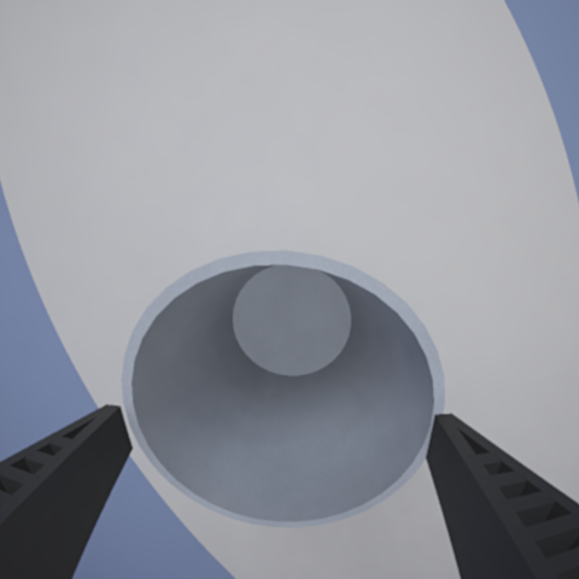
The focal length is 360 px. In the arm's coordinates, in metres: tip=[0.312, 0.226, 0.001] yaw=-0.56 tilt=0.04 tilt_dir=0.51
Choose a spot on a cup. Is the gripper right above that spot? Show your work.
Cup: at (282, 389)
Going straight down, the gripper lands at: (287, 330)
Offset right in the image ~ -0.003 m
Offset up in the image ~ -0.024 m
Image right, in the arm's axes = (cos(yaw), sin(yaw)) = (cos(-0.56), sin(-0.56)) = (0.847, -0.531)
Image up, in the arm's axes = (-sin(yaw), cos(yaw)) = (0.531, 0.847)
Move = offset right * image right + offset up * image up = -0.003 * (0.847, -0.531) + (-0.024) * (0.531, 0.847) = (-0.015, -0.019) m
New position = tip + move = (0.312, 0.226) + (-0.015, -0.019) = (0.297, 0.207) m
Distance to move = sqrt((-0.015)**2 + (-0.019)**2) = 0.024 m
Lined up (within 0.02 m)? 0.024 >= 0.02, so no
